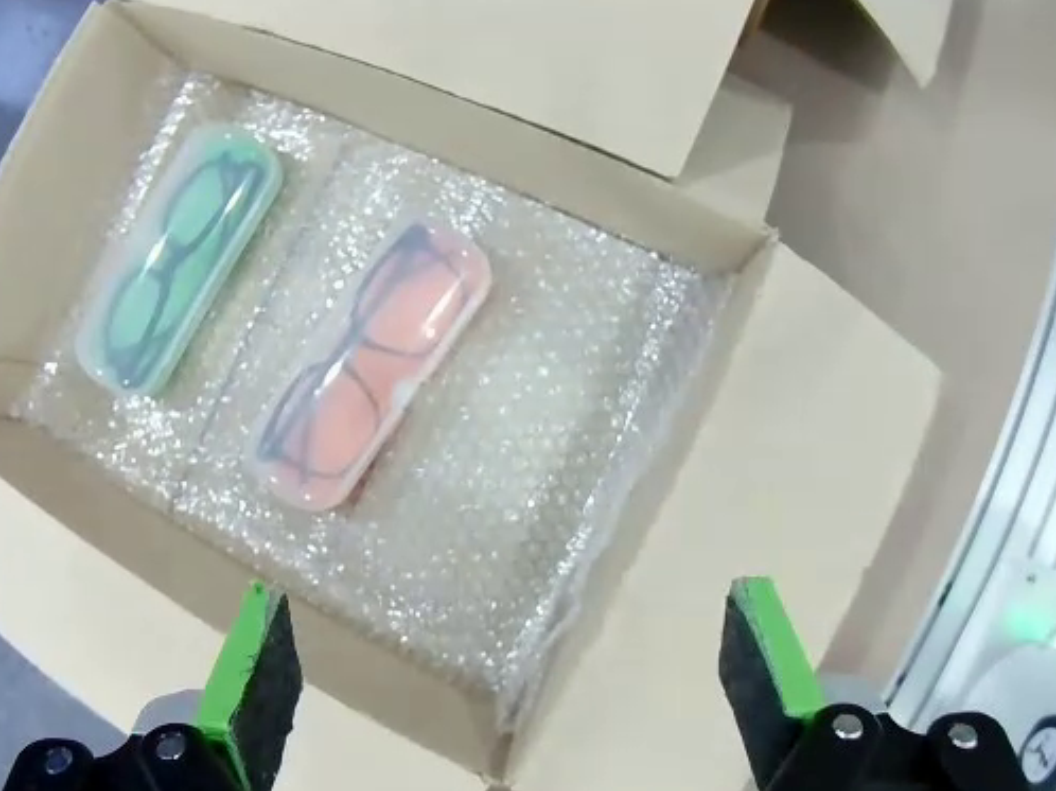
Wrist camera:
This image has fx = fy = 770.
real length of the pink case located at (374, 365): 174 millimeters
point-to-point distance the mint case located at (183, 261)–the pink case located at (374, 365): 133 millimeters
true width of the pink case located at (374, 365): 53 millimeters
